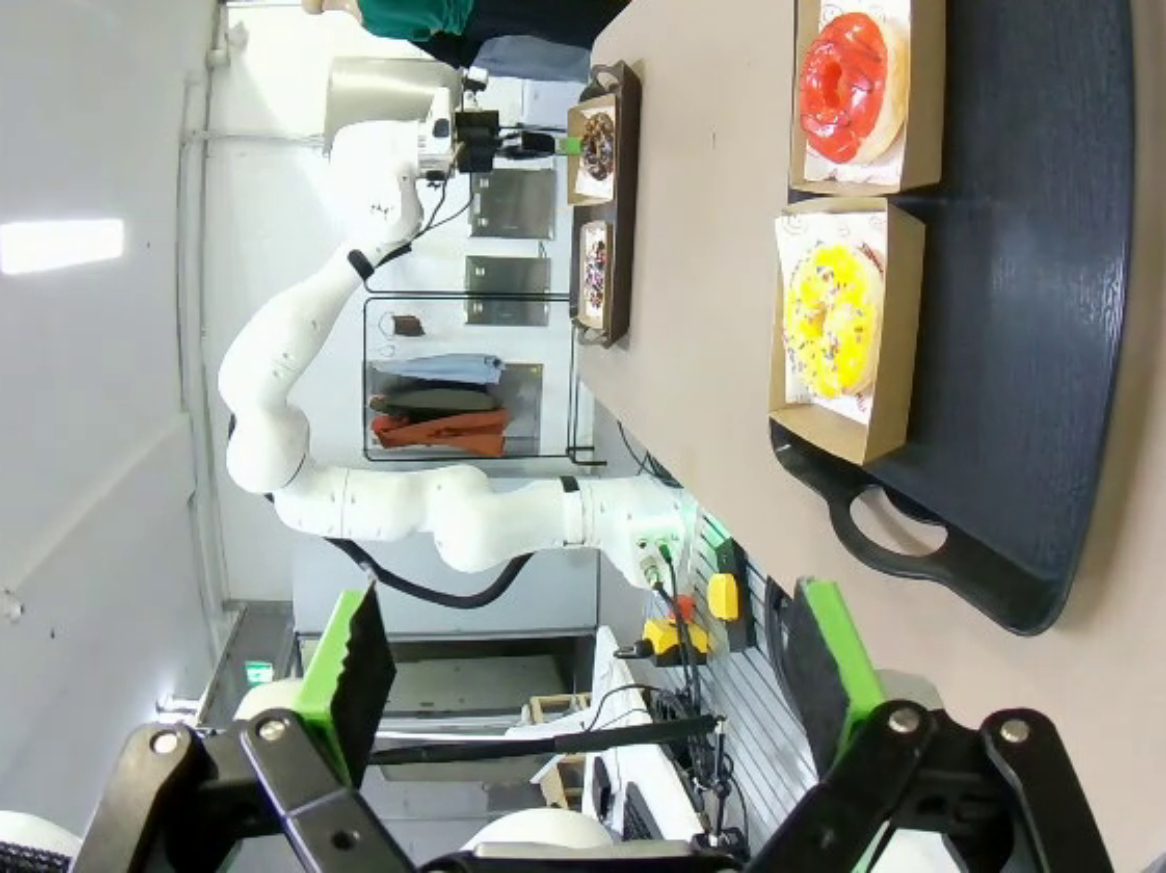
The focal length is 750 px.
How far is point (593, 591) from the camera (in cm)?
485.1
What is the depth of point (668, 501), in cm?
116.3
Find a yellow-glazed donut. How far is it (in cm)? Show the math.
Location: (832, 292)
Edges: (832, 244), (832, 398)
Apparent span = 398 - 244 = 154 px
True span ≈ 9.2 cm
Distance = focal length · true span / apparent span = 750 · 9.2 / 154 = 44.8 cm
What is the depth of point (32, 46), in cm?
188.3
